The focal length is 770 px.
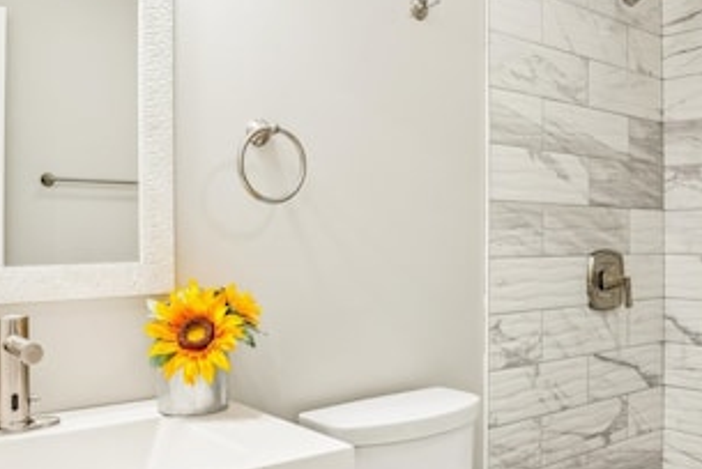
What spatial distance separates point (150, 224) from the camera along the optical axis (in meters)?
1.56

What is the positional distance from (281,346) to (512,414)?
2.72 ft

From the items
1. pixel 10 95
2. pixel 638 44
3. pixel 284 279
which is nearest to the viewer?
pixel 10 95

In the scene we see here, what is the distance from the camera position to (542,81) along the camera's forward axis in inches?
91.8

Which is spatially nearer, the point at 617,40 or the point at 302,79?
the point at 302,79

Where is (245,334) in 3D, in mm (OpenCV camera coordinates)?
(-204, 196, 1523)

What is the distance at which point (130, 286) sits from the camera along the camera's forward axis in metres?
1.53

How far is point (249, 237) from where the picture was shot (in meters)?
1.71

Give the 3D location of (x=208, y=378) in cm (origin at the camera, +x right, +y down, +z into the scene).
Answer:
(-26, 27, 144)

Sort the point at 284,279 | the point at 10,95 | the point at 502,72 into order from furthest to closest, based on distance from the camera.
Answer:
the point at 502,72 > the point at 284,279 > the point at 10,95

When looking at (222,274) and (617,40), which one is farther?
(617,40)

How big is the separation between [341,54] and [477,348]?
899 millimetres

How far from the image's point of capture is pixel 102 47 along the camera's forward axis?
1.53 metres

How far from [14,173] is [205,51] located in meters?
0.46

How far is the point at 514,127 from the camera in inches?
88.5

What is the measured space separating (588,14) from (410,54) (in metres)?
0.81

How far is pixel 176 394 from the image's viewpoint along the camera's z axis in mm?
1457

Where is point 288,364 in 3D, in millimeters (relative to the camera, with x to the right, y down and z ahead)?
(-138, 296, 1770)

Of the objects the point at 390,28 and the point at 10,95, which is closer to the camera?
the point at 10,95

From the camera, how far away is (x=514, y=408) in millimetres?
2239

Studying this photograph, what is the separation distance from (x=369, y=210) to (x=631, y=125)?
1199 mm

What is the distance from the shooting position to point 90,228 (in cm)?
150

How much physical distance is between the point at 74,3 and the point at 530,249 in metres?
1.41
